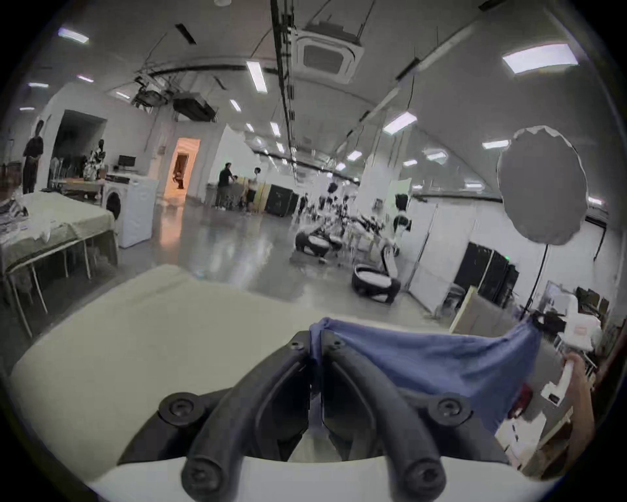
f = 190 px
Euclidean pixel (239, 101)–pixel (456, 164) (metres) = 9.5
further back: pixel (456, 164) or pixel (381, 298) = pixel (456, 164)
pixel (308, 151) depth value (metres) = 7.8
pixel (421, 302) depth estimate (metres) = 2.8
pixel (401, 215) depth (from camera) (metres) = 2.3
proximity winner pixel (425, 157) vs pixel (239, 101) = pixel (239, 101)
